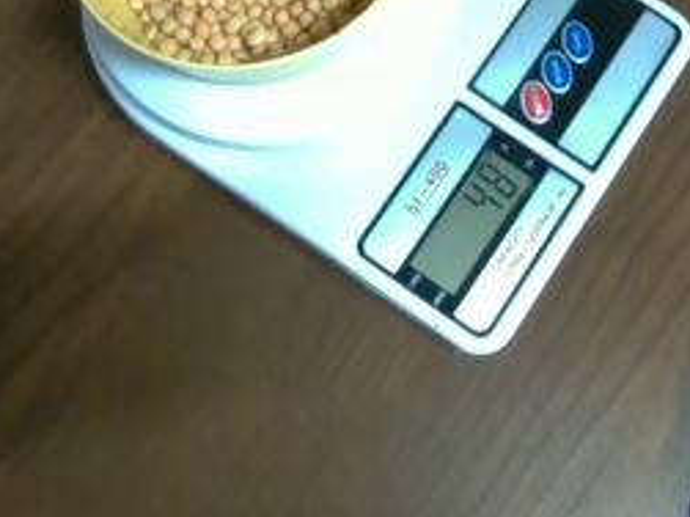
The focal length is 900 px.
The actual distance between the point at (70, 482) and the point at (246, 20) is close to 6.8 in.
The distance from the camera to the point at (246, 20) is 11.8 in.
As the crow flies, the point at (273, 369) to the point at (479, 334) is 2.9 in.
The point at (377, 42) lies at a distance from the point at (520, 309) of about 4.1 in.
